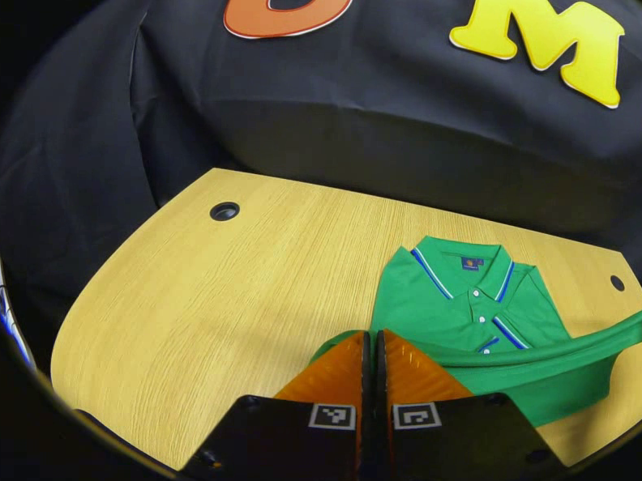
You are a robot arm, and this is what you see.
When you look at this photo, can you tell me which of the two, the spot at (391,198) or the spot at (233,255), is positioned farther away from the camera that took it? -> The spot at (391,198) is farther.
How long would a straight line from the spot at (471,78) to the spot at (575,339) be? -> That's roughly 0.449 metres.
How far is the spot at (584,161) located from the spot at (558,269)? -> About 0.235 metres, straight-line.
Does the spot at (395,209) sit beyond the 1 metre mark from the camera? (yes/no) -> No.
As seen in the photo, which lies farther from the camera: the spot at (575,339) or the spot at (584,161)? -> the spot at (584,161)
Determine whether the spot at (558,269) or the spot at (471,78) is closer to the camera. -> The spot at (471,78) sits closer.
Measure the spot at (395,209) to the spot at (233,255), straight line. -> Somewhere around 0.288 metres.
